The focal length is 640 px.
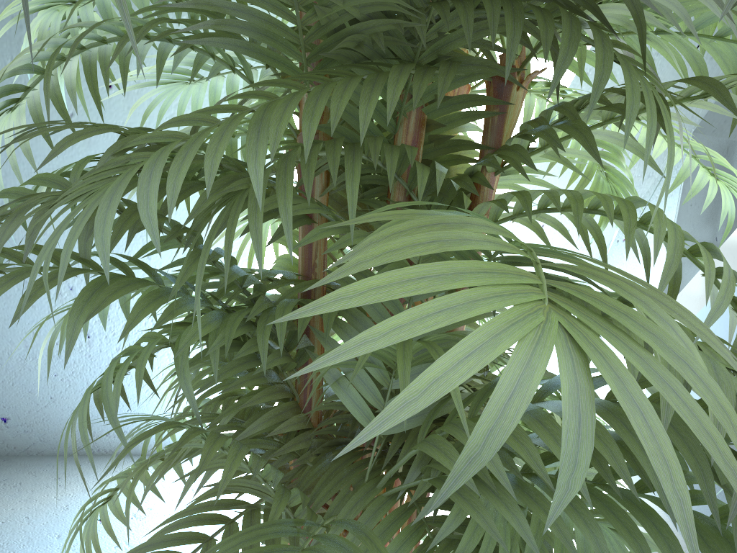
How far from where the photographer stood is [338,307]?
8.2 inches

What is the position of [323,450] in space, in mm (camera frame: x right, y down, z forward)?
(-44, 169, 621)

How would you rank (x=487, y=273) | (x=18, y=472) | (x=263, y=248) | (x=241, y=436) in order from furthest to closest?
(x=18, y=472) → (x=263, y=248) → (x=241, y=436) → (x=487, y=273)

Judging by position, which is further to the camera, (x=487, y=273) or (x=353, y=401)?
(x=353, y=401)

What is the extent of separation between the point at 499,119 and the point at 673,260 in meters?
0.20

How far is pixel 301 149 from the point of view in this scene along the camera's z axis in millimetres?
527

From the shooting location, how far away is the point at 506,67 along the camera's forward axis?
1.43 feet

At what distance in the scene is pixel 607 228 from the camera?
201 cm

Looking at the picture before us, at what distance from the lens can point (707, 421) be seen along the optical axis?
197 millimetres

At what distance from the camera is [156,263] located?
1.77m

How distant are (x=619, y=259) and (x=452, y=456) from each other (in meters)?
1.75

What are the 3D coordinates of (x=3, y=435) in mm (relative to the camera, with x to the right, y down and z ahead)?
(-1255, 545, 2192)

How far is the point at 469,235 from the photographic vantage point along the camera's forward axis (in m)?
0.26

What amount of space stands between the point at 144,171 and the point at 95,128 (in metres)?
0.09

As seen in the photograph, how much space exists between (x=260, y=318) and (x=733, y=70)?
54 centimetres

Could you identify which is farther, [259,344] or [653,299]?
[259,344]

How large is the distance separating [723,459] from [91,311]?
0.40 m

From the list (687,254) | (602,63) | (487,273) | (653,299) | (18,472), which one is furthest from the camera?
(18,472)

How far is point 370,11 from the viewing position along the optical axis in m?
0.49

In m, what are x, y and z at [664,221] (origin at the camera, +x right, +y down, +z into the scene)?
(0.22, -0.04, 0.47)

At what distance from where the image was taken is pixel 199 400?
63 centimetres

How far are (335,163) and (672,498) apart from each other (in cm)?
33

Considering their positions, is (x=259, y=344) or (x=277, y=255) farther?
(x=277, y=255)
